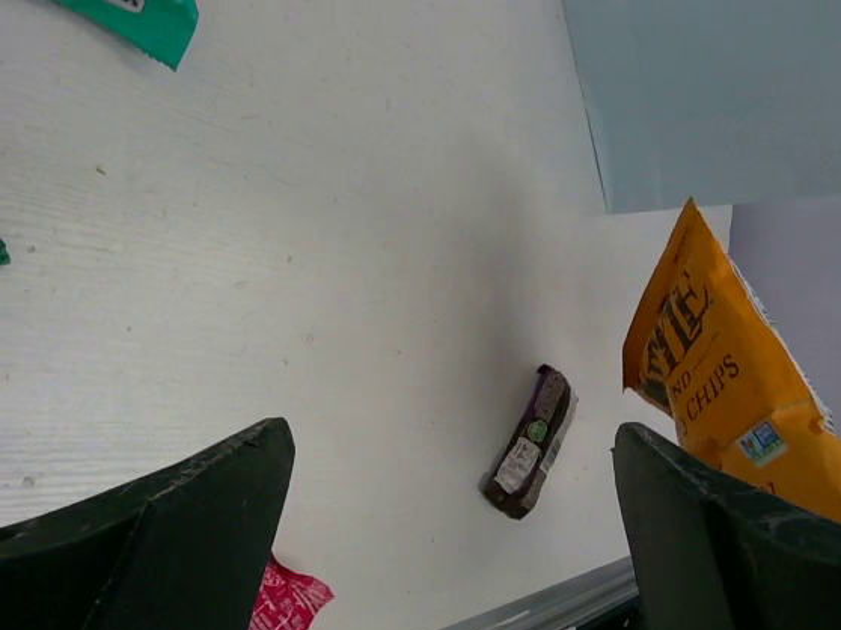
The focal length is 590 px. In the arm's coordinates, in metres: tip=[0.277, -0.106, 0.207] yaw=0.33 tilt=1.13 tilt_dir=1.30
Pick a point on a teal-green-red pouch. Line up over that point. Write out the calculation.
Teal-green-red pouch: pixel (159, 26)
Where the gripper would land: (150, 392)
Gap right in the image ≈ -0.006 m
Gap up in the image ≈ 0.152 m
Image right, in the arm's axes = (cos(yaw), sin(yaw)) = (cos(0.33), sin(0.33)) = (0.946, 0.324)
Image up, in the arm's axes = (-sin(yaw), cos(yaw)) = (-0.324, 0.946)
Move = gap right × image right + gap up × image up = -0.006 × (0.946, 0.324) + 0.152 × (-0.324, 0.946) = (-0.055, 0.142) m
New position = tip + move = (0.277, -0.106) + (-0.055, 0.142) = (0.222, 0.036) m
Distance to move = √((-0.055)² + 0.142²) = 0.152 m
Lined up before the move (within 0.02 m)? 0.152 ≥ 0.02, so no
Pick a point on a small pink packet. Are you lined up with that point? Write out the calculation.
Small pink packet: pixel (290, 602)
Where the gripper would land: (150, 392)
Gap right in the image ≈ 0.057 m
Gap up in the image ≈ -0.111 m
Image right, in the arm's axes = (cos(yaw), sin(yaw)) = (cos(0.33), sin(0.33)) = (0.946, 0.324)
Image up, in the arm's axes = (-sin(yaw), cos(yaw)) = (-0.324, 0.946)
Move = gap right × image right + gap up × image up = 0.057 × (0.946, 0.324) + (-0.111) × (-0.324, 0.946) = (0.090, -0.087) m
New position = tip + move = (0.277, -0.106) + (0.090, -0.087) = (0.367, -0.193) m
Distance to move = √(0.090² + (-0.087)²) = 0.125 m
Lined up (within 0.02 m)? 0.125 ≥ 0.02, so no
